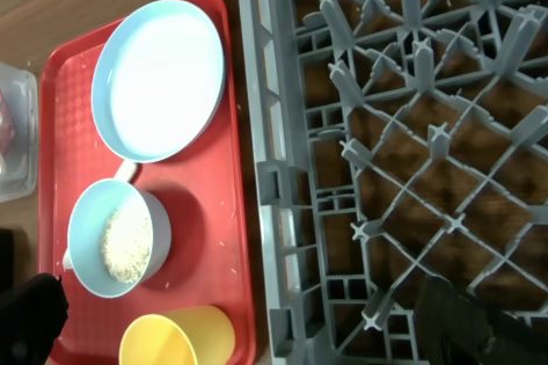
To center on the red tray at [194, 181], the arm must translate left.
Relative to where the gripper currently aims, the grey rack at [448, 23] lies 16.3 cm right and 4.4 cm up.
The camera sees the red tray at a depth of 39.6 cm.
The distance between the camera and the grey rack comes out to 29.2 cm.
